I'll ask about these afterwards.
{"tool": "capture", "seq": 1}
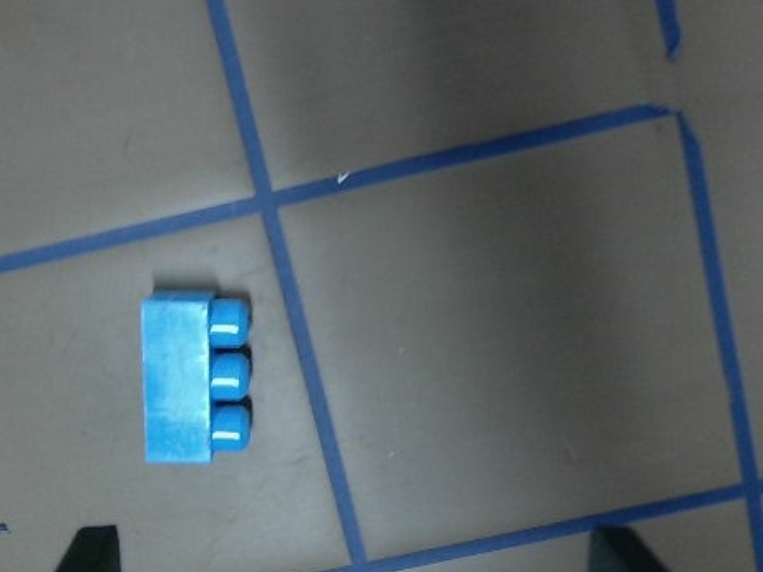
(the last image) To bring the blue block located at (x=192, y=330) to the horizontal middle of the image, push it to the right.
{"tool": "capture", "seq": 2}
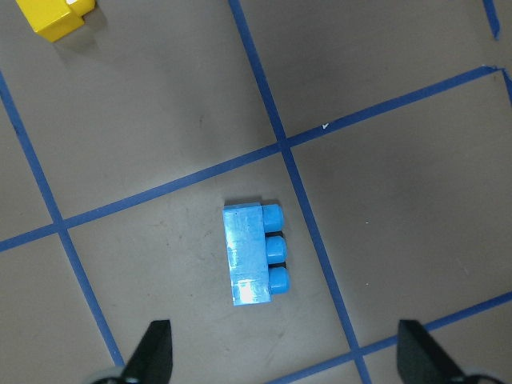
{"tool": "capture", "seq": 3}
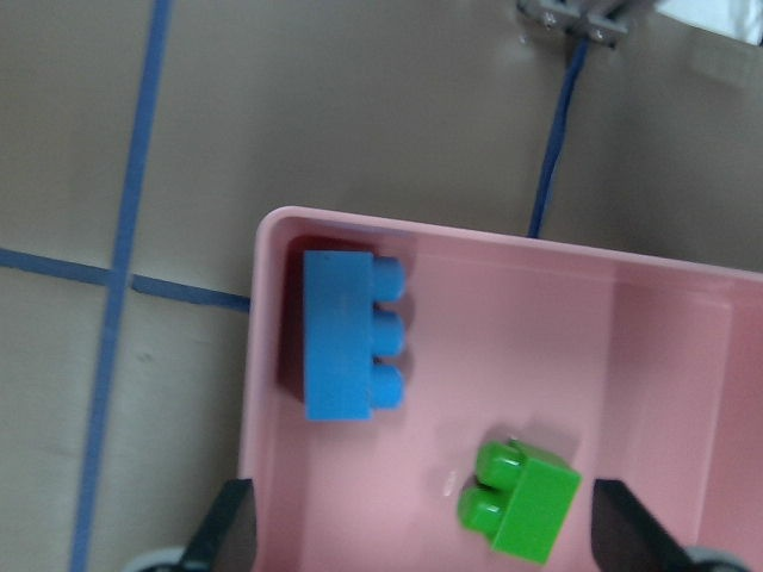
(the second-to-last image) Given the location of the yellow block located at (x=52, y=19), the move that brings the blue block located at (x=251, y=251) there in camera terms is 17.6 cm to the left, 20.9 cm up and 2.5 cm back.
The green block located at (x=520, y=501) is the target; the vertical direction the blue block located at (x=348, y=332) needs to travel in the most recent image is down.
